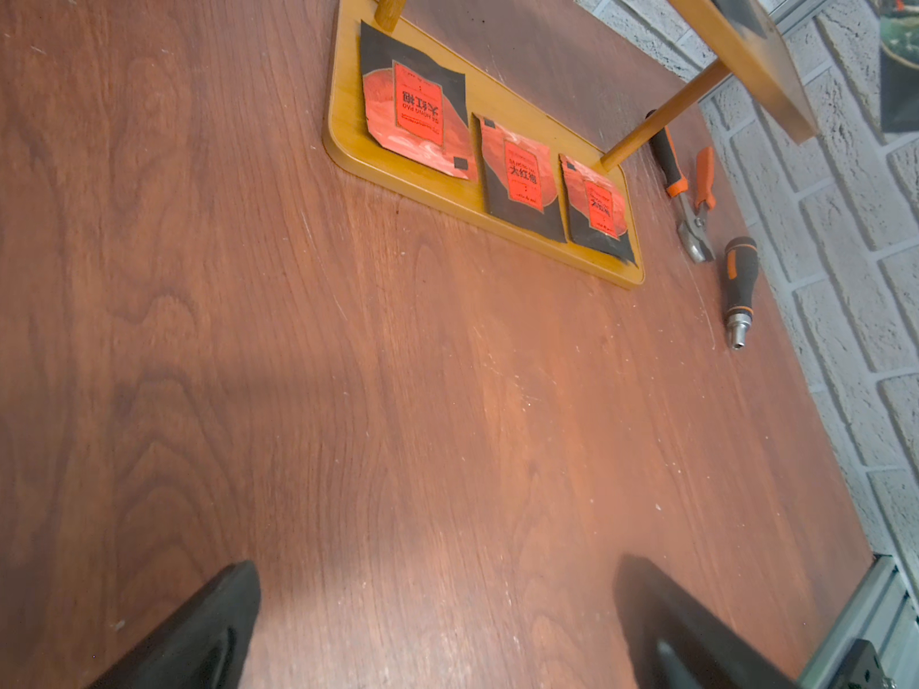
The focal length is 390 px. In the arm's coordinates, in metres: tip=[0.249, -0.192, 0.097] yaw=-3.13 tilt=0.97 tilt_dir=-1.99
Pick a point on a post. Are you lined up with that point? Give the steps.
Post: at (699, 80)
Going straight down, the gripper lands at: (330, 551)
Gap right in the picture ~ 0.230 m
Gap up in the picture ~ 0.313 m
Picture right, in the arm's axes = (cos(yaw), sin(yaw)) = (cos(-3.13), sin(-3.13)) = (-1.000, -0.012)
Picture up, in the arm's axes = (-sin(yaw), cos(yaw)) = (0.012, -1.000)
Move = gap right * picture right + gap up * picture up = 0.230 * (-1.000, -0.012) + 0.313 * (0.012, -1.000) = (-0.226, -0.316) m
Goal = tip + move = (0.249, -0.192) + (-0.226, -0.316) = (0.023, -0.508) m
Distance to move = sqrt((-0.226)**2 + (-0.316)**2) = 0.388 m
Lined up (within 0.02 m)? 0.388 >= 0.02, so no
